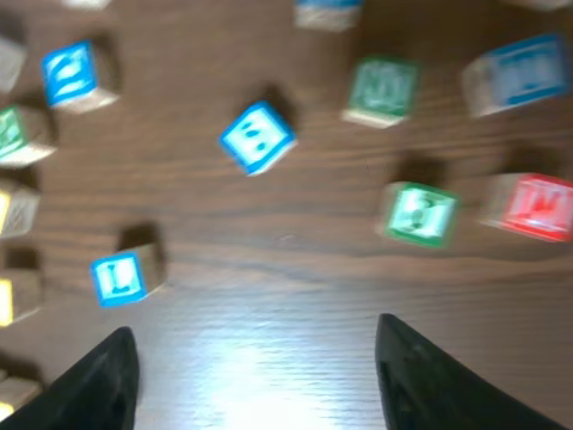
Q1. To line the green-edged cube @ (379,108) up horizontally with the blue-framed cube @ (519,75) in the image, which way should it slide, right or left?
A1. Right

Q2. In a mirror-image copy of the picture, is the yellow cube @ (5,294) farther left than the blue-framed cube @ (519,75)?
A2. No

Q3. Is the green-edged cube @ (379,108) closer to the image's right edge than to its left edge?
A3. Yes

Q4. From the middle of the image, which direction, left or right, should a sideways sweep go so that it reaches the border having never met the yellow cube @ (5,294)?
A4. Right

